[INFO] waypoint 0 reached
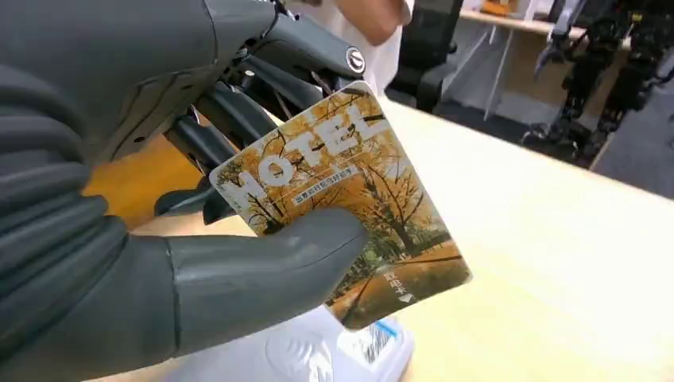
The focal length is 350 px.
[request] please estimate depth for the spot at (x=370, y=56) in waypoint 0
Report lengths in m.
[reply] 0.80 metres
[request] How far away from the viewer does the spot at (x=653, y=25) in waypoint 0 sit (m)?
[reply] 1.75 metres
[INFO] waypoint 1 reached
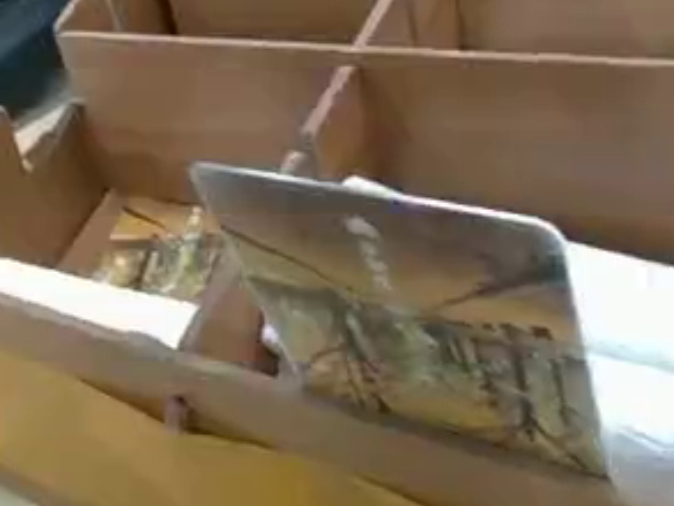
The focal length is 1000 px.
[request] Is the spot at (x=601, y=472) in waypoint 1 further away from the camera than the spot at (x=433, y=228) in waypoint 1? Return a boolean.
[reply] true
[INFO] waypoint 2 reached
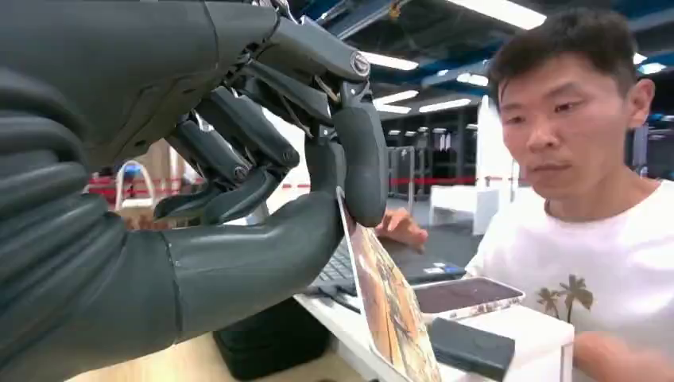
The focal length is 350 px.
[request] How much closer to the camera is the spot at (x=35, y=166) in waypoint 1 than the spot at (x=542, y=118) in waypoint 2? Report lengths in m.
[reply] 0.15 metres
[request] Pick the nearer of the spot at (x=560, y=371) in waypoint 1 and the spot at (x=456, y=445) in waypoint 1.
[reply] the spot at (x=560, y=371) in waypoint 1
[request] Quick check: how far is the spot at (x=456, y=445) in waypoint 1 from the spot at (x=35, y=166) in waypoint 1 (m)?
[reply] 0.18 metres
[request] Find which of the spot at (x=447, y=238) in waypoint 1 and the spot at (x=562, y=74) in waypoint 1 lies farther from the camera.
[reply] the spot at (x=562, y=74) in waypoint 1
